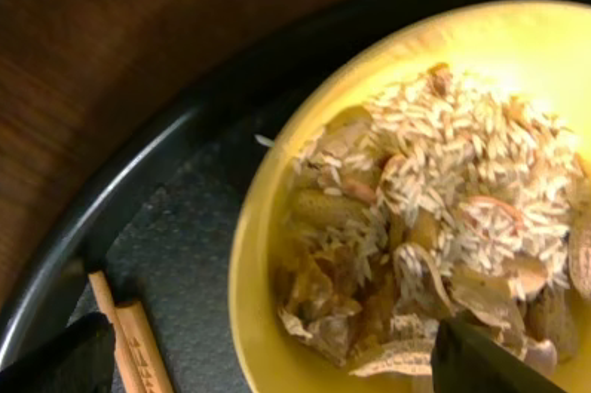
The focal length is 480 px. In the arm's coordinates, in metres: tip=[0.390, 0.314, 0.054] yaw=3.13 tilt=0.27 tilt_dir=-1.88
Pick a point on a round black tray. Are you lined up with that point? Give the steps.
Round black tray: at (147, 223)
Where the gripper would land: (263, 291)
Offset right in the image: about -0.033 m
Offset up in the image: about 0.008 m
Image right, in the arm's axes = (cos(yaw), sin(yaw)) = (cos(3.13), sin(3.13)) = (-1.000, 0.012)
Image up, in the arm's axes = (-sin(yaw), cos(yaw)) = (-0.012, -1.000)
Move = offset right * image right + offset up * image up = -0.033 * (-1.000, 0.012) + 0.008 * (-0.012, -1.000) = (0.033, -0.008) m
Goal = tip + move = (0.390, 0.314) + (0.033, -0.008) = (0.423, 0.306) m
Distance to move = sqrt(0.033^2 + (-0.008)^2) = 0.034 m
Lined up (within 0.02 m)? 0.034 >= 0.02, so no
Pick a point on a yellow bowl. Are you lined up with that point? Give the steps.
Yellow bowl: at (560, 51)
Where the gripper would land: (263, 291)
Offset right in the image: about 0.070 m
Offset up in the image: about 0.058 m
Image right, in the arm's axes = (cos(yaw), sin(yaw)) = (cos(3.13), sin(3.13)) = (-1.000, 0.012)
Image up, in the arm's axes = (-sin(yaw), cos(yaw)) = (-0.012, -1.000)
Move = offset right * image right + offset up * image up = 0.070 * (-1.000, 0.012) + 0.058 * (-0.012, -1.000) = (-0.071, -0.057) m
Goal = tip + move = (0.390, 0.314) + (-0.071, -0.057) = (0.319, 0.257) m
Distance to move = sqrt((-0.071)^2 + (-0.057)^2) = 0.091 m
Lined up (within 0.02 m)? 0.091 >= 0.02, so no
